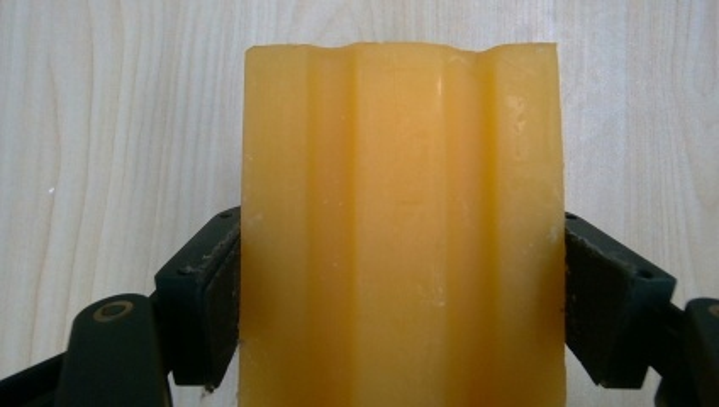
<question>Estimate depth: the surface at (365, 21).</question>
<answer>The surface at (365, 21) sits 17.1 centimetres from the camera.</answer>
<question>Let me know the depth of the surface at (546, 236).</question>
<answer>The surface at (546, 236) sits 7.4 centimetres from the camera.</answer>
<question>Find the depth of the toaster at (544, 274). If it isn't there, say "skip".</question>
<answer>skip</answer>
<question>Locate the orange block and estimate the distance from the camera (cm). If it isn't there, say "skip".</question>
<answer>(399, 229), 7.1 centimetres</answer>
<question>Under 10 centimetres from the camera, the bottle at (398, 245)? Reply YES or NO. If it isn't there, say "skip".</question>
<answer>skip</answer>
